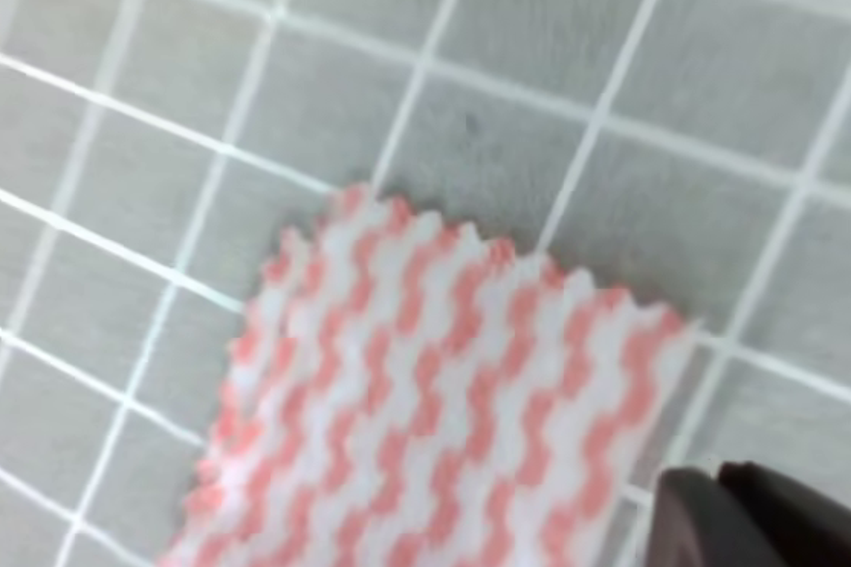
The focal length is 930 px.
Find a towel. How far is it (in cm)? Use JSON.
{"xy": [430, 453], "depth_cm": 23.3}
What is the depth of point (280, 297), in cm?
25.4
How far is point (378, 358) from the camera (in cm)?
24.1
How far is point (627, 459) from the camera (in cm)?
21.5
